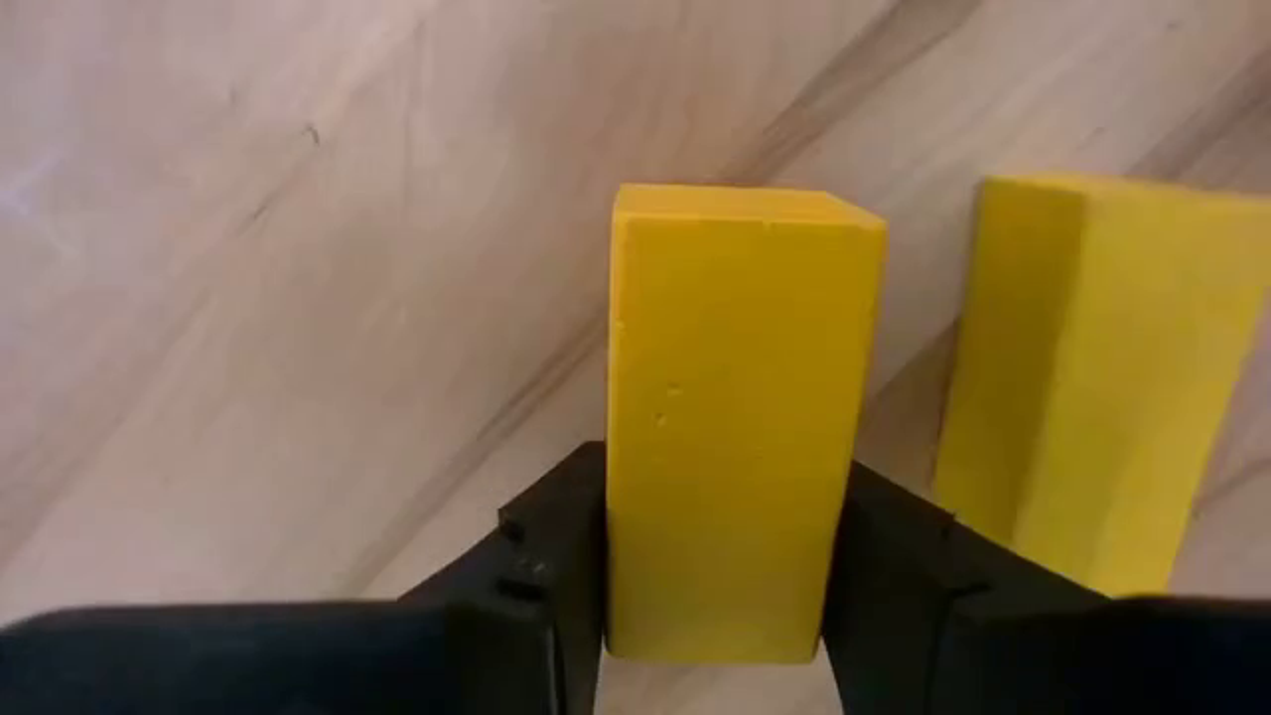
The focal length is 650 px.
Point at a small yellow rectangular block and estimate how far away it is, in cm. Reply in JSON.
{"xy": [747, 265], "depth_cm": 6.7}
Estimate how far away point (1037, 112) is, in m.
0.096
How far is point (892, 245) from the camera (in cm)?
10.2
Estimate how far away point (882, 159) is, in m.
0.097
